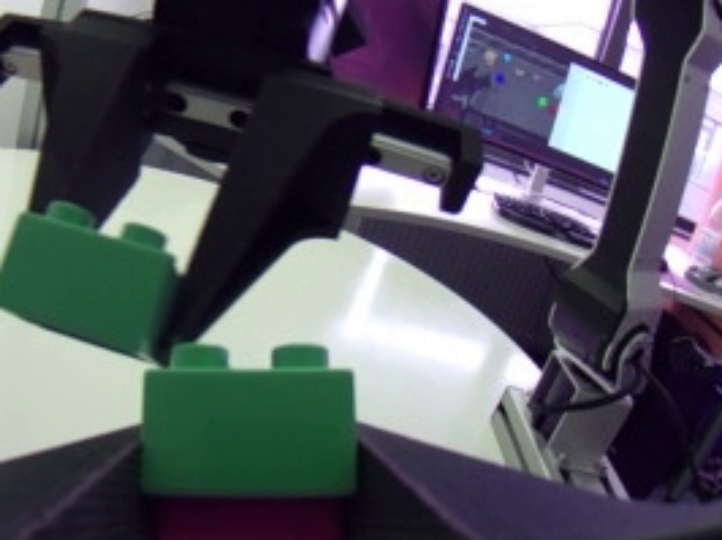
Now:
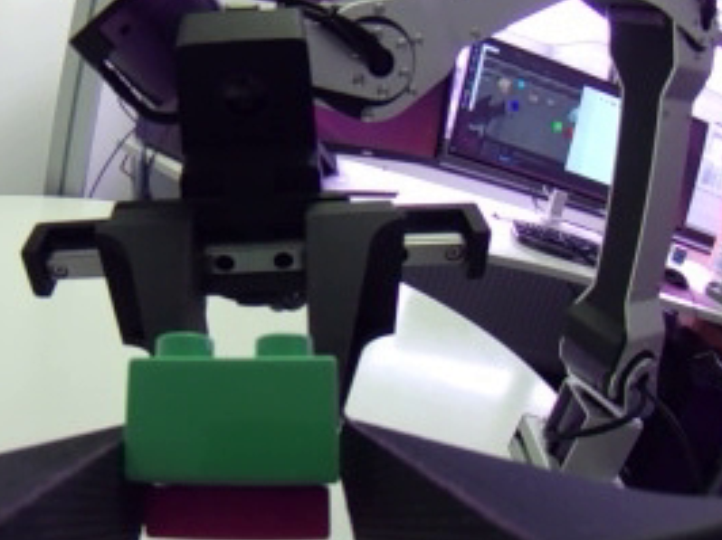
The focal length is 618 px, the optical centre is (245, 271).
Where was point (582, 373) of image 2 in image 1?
[572, 344]
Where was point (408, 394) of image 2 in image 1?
[386, 366]
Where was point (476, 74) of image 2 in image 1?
[462, 45]
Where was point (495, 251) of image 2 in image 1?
[475, 222]
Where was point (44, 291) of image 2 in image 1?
moved
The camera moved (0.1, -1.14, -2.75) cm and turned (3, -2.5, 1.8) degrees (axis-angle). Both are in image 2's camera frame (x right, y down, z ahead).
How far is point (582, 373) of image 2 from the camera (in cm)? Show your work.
Same point in image 1: (572, 344)
Lens distortion: too large to triangulate
Depth by eye ≈ 44.7 cm
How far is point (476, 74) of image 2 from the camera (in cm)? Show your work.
Same point in image 1: (462, 45)
Lens distortion: too large to triangulate
Depth by eye ≈ 159.7 cm
